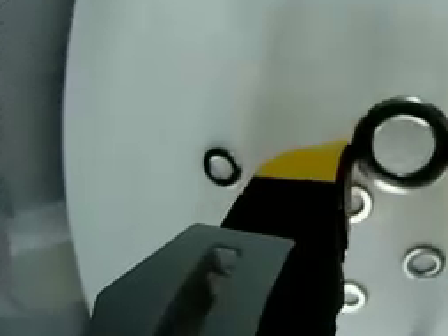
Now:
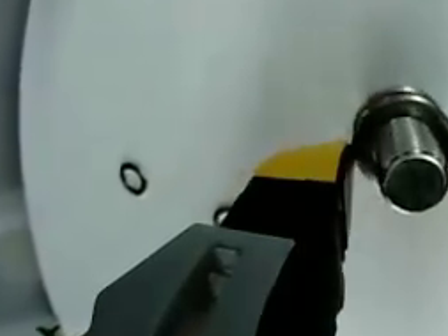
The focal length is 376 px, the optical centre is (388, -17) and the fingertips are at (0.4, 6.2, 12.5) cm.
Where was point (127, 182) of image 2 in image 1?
[212, 171]
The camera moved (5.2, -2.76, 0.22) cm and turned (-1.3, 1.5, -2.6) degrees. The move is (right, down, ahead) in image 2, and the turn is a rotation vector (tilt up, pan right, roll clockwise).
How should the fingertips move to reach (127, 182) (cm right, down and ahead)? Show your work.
Match in image 1: (212, 171)
Lens distortion: too large to triangulate
Estimated depth ≈ 14.2 cm
Right of the camera ≈ -13.8 cm
Down from the camera ≈ 10.5 cm
From the fingertips = (right, down, depth) - fingertips = (-13.8, 10.5, 14.2) - (0.4, 6.2, 12.5) = (-14.2, 4.3, 1.7) cm
Is that point where the fingertips would close? no
